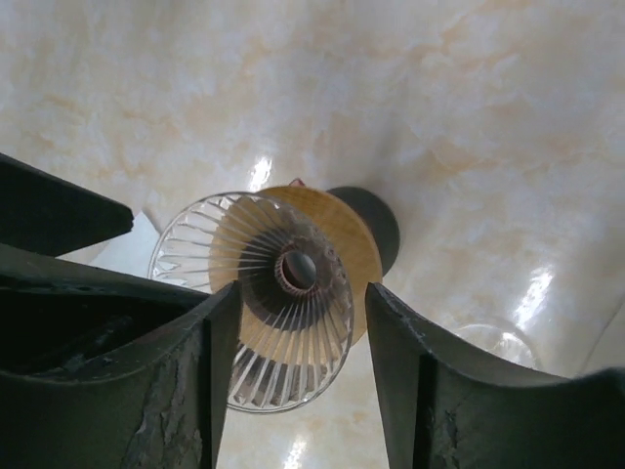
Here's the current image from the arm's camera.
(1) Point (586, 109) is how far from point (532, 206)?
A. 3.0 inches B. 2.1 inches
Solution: A
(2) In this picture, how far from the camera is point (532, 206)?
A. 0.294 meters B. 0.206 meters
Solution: A
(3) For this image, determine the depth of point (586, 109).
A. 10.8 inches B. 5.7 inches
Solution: A
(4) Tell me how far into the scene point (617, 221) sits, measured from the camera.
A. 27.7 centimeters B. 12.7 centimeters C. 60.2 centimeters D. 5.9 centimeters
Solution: A
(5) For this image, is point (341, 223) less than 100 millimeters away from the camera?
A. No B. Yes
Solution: A
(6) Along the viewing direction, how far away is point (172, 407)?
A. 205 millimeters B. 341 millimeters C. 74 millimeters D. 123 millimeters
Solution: C
